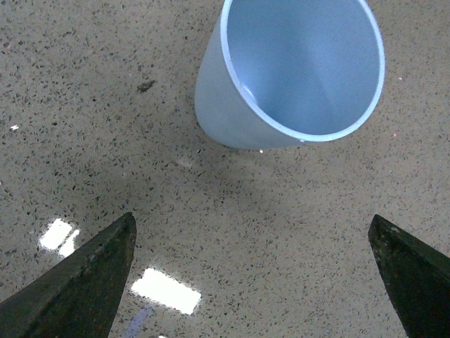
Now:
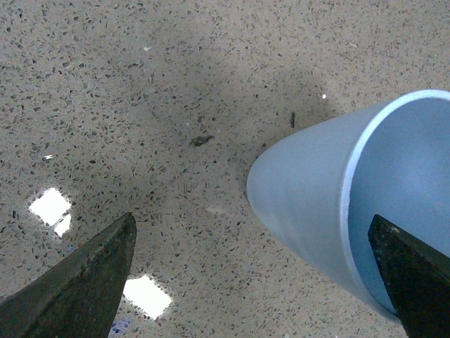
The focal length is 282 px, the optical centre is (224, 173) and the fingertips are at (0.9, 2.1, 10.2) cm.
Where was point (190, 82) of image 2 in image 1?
[122, 37]
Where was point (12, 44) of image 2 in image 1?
out of view
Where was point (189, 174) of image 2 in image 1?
[143, 118]
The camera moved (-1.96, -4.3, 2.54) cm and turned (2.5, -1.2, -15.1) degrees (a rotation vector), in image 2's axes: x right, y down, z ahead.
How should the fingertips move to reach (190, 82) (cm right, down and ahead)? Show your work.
Match in image 1: (122, 37)
Lens distortion: small
Corrected for the turn = (122, 37) rotated by (-2.5, 1.2, 15.1) degrees = (167, 32)
Parallax in y = 32 - 82 = -50 px
Pixels from centre = 32 - 173 = -141 px
Depth = (focal length * move down - pixels from centre * move ahead) / parallax = (282 * (-4.3) - (-141) * 2.54) / (-50) = (-1212.6 - (-358.14)) / (-50) = -854.46 / (-50) = 17.1 cm
Right of the camera = (x - centre x) * depth / focal length = (190 - 224) * 17.1 / 282 = -2.1 cm
Down from the camera = (y - centre y) * depth / focal length = (82 - 173) * 17.1 / 282 = -5.5 cm
From the fingertips = (right, down, depth) - fingertips = (-2.1, -5.5, 17.1) - (0.9, 2.1, 10.2) = (-3.0, -7.6, 6.9) cm
Would the fingertips close on that exact spot? no
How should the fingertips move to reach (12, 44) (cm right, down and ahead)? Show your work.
Match in image 1: out of view, so can't triangulate
Depth: about 14.0 cm
Right of the camera: about -10.7 cm
Down from the camera: about -6.5 cm
From the fingertips = (right, down, depth) - fingertips = (-10.7, -6.5, 14.0) - (0.9, 2.1, 10.2) = (-11.6, -8.6, 3.8) cm
Would the fingertips close on that exact spot? no
